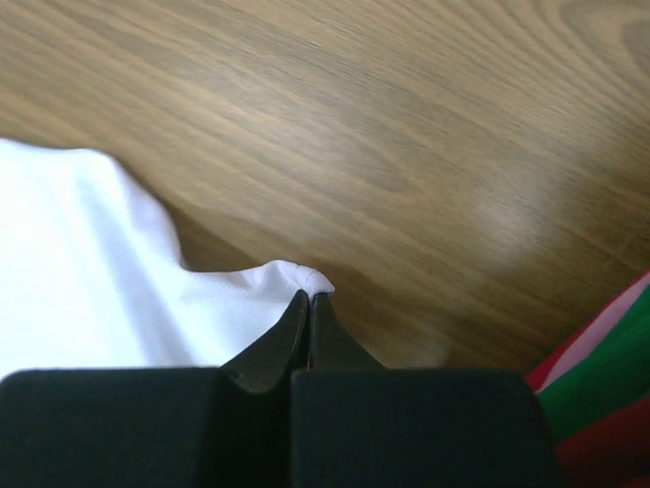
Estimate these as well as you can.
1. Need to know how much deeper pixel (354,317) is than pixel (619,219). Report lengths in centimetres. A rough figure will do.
3 cm
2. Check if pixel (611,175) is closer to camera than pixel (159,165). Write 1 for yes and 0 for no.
1
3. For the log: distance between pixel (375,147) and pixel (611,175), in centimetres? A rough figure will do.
8 cm
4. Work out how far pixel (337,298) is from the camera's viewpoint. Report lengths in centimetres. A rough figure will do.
17 cm
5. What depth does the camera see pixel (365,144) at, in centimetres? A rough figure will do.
16 cm
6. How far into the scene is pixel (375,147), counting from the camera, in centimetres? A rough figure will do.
16 cm
